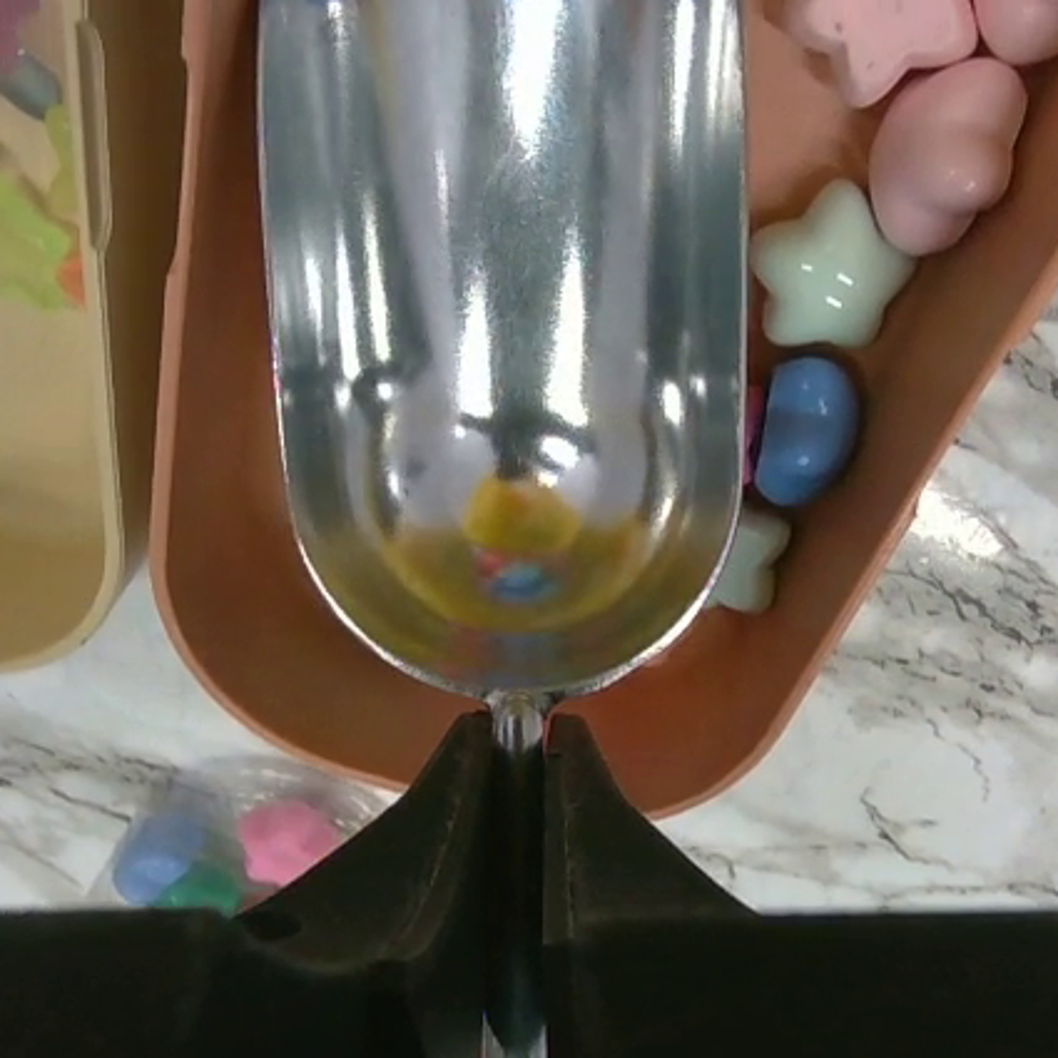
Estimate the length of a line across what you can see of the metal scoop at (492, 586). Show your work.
Actual size: about 5.4 cm
Opposite edges: (319, 586), (708, 586)
Size in the image = 708 - 319 = 389 px
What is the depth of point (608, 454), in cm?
13.6
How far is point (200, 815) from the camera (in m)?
0.248
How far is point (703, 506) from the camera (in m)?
0.139
